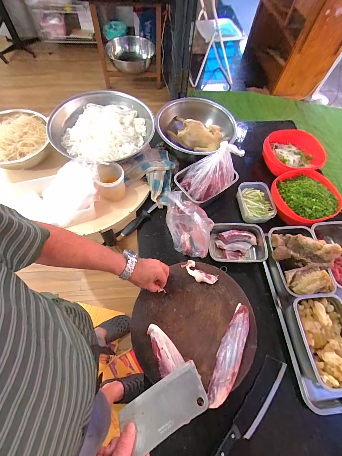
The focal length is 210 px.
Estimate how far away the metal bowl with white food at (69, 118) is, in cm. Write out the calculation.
Edges: (46, 126), (155, 126)
Real size ≈ 39.0 cm
Size in pixels = 155 - 46 = 109 px
Distance = focal length * real size / size in pixels = 210 * 39.0 / 109 = 75.1 cm
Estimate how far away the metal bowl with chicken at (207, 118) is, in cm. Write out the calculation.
Edges: (155, 128), (237, 128)
Real size ≈ 33.1 cm
Size in pixels = 237 - 155 = 82 px
Distance = focal length * real size / size in pixels = 210 * 33.1 / 82 = 84.8 cm
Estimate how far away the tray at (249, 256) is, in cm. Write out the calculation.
Edges: (209, 246), (267, 246)
Real size ≈ 19.0 cm
Size in pixels = 267 - 209 = 58 px
Distance = focal length * real size / size in pixels = 210 * 19.0 / 58 = 68.8 cm
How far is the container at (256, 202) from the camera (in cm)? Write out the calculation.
Edges: (256, 181), (256, 223)
Real size ≈ 15.2 cm
Size in pixels = 223 - 181 = 42 px
Distance = focal length * real size / size in pixels = 210 * 15.2 / 42 = 76.0 cm
